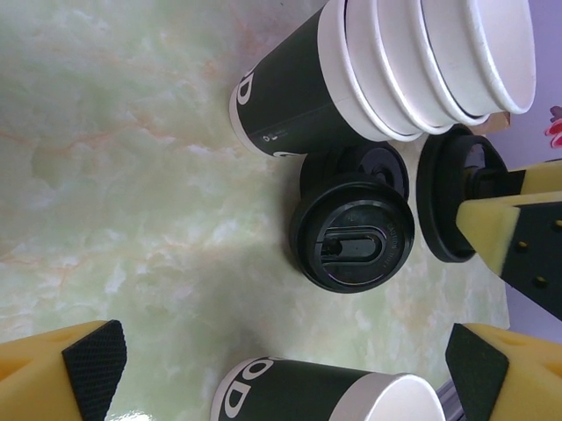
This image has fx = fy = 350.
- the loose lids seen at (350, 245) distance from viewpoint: 0.23 m
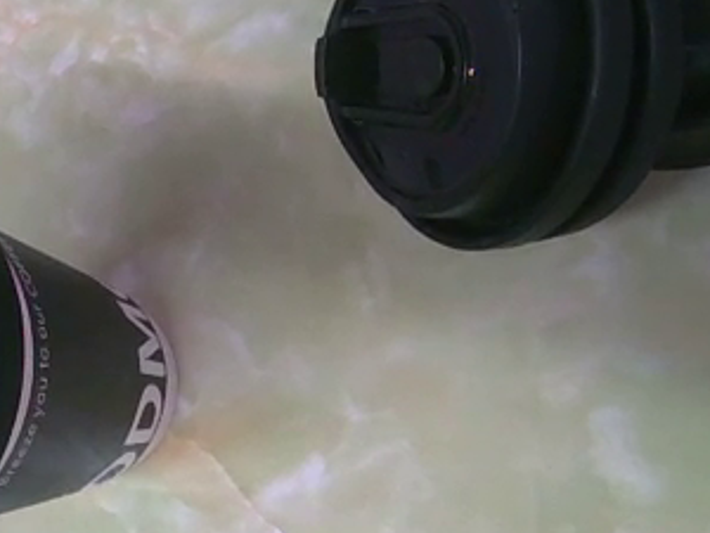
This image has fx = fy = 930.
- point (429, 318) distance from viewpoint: 0.27 m
